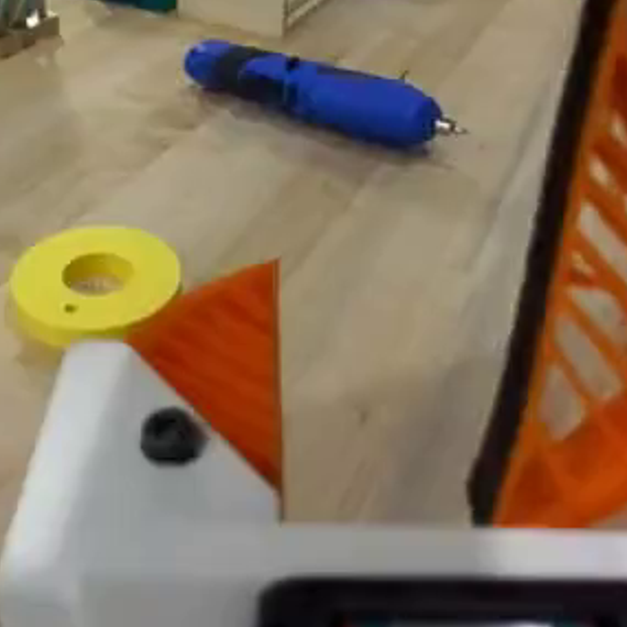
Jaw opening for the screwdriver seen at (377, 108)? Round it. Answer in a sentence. A gripper closing on the screwdriver seen at (377, 108) needs an opening of about 4 centimeters.
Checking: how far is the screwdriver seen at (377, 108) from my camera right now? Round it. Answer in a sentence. The range from the camera to the screwdriver seen at (377, 108) is 56 centimeters.
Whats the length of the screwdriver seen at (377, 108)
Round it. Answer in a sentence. Measured end to end, the screwdriver seen at (377, 108) is approximately 22 centimeters.
